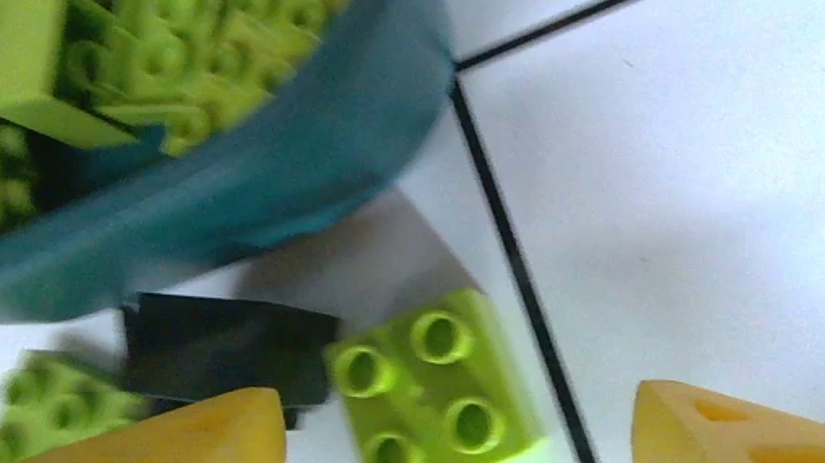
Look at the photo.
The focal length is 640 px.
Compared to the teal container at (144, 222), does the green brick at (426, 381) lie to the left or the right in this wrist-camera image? right
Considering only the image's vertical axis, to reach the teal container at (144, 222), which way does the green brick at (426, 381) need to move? up
